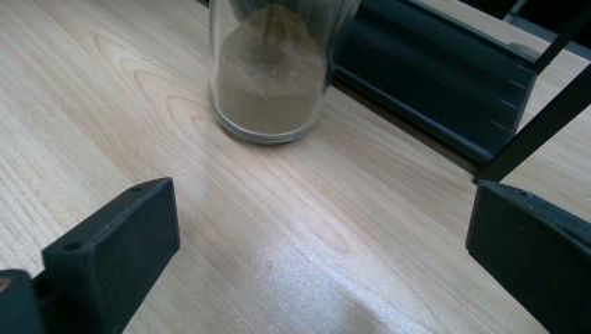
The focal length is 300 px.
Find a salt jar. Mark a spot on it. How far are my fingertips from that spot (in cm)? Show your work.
Where the fingertips would meet: at (318, 190), depth ≈ 11.2 cm
Salt jar: at (276, 38), depth ≈ 11.5 cm
Forward = object depth - fingertip depth = 11.5 - 11.2 = 0.3 cm
Right of the fingertips ≈ -1.6 cm
Down from the fingertips ≈ -5.8 cm
Total distance = √(forward² + right² + down²) = √(0.3² + (-1.6)² + (-5.8)²) = 6.0 cm
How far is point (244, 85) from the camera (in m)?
0.13
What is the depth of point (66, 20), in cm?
19.3
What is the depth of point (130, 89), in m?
0.16
